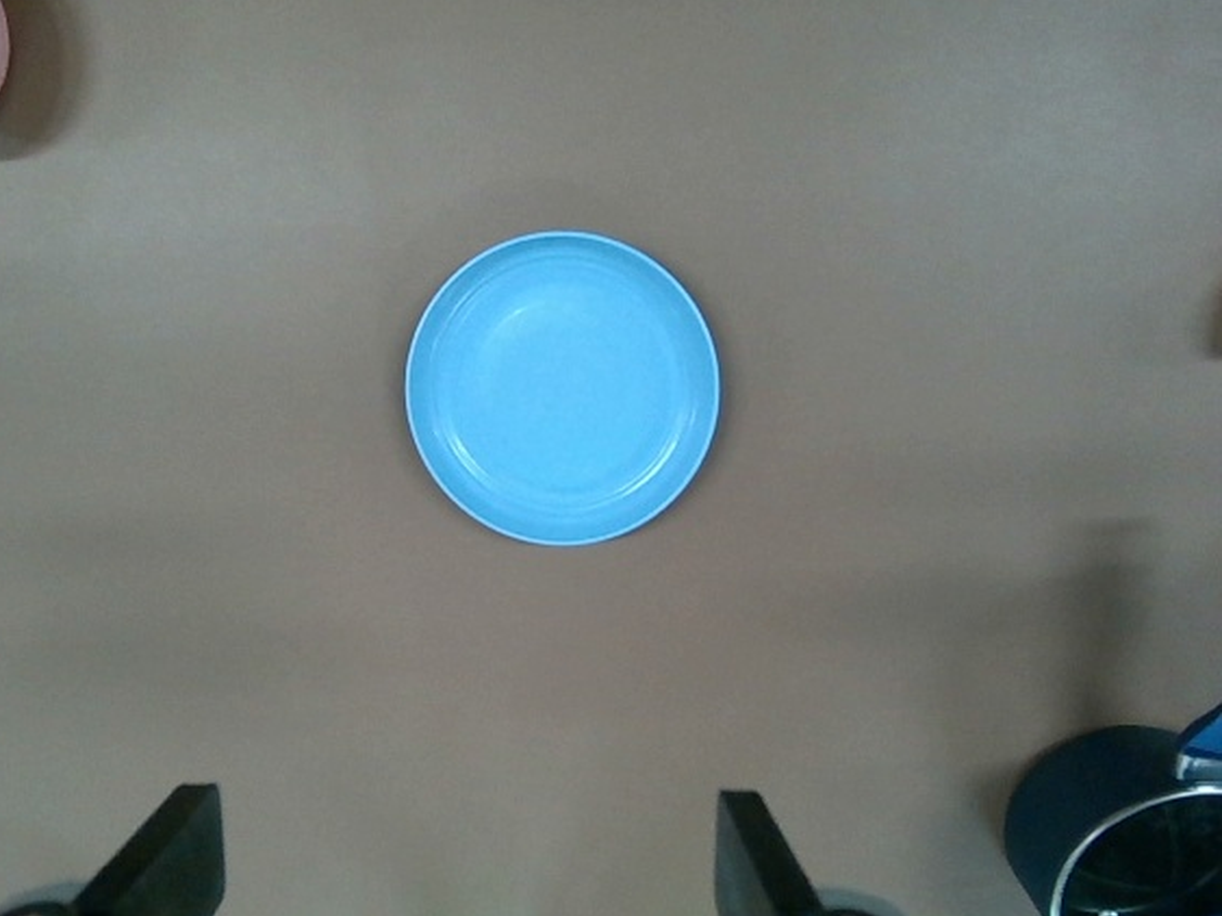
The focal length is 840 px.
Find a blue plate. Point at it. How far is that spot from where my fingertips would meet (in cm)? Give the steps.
Where the fingertips would meet: pixel (477, 810), depth ≈ 16.4 cm
Blue plate: pixel (563, 376), depth ≈ 54.8 cm
Ahead = object depth - fingertip depth = 54.8 - 16.4 = 38.4 cm
Right of the fingertips ≈ 3.1 cm
Down from the fingertips ≈ -14.3 cm
Distance = √(ahead² + right² + down²) = √(38.4² + 3.1² + (-14.3)²) = 41.1 cm
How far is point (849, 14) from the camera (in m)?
0.486
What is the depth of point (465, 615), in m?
0.604
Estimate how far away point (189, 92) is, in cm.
53.0
